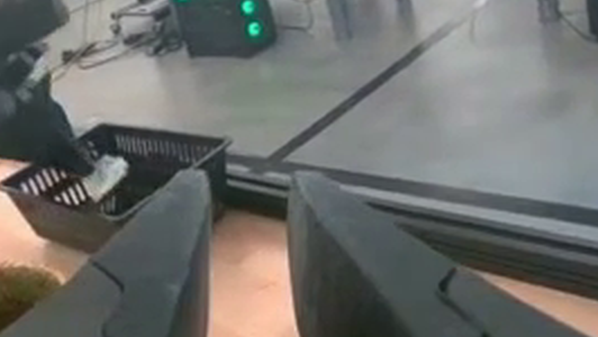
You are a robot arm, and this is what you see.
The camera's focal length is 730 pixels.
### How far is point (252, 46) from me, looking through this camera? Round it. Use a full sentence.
Point (252, 46) sits 381 cm from the camera.

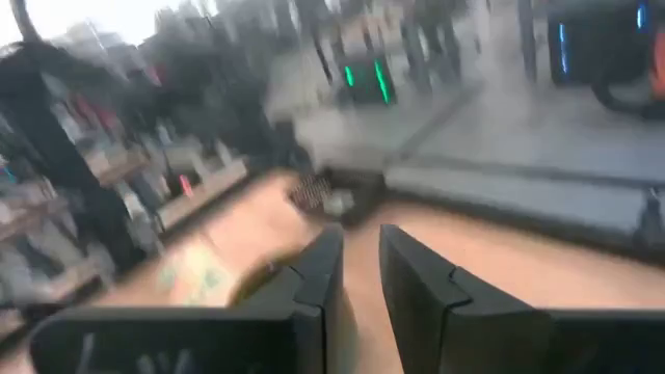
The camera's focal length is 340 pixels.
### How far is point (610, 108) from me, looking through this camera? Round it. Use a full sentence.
Point (610, 108) sits 198 cm from the camera.

